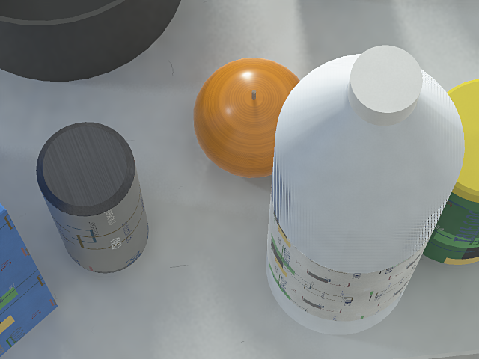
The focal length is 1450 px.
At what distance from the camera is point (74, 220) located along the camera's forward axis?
2.559ft

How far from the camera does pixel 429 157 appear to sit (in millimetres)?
642

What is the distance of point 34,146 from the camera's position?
36.17 inches

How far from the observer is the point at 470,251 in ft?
2.82

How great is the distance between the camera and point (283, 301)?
0.87m

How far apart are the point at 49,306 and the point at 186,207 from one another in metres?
0.11

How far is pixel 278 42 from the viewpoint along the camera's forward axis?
94.1 cm

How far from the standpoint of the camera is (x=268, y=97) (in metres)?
0.86

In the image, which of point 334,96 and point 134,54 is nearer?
point 334,96

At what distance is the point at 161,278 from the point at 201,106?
11.0 centimetres

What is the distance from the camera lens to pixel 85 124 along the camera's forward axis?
0.78m

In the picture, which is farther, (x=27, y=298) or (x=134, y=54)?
(x=134, y=54)

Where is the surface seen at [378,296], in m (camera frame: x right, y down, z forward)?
(0.076, 0.064, 0.797)

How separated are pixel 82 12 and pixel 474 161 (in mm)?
302

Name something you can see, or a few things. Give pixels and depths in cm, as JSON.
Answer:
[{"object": "bottle", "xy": [358, 187], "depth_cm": 64.2}]

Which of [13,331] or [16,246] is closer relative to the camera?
[16,246]

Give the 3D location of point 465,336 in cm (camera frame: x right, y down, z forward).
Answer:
(13.8, 9.5, 88.2)

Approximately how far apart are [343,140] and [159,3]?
29.7 centimetres
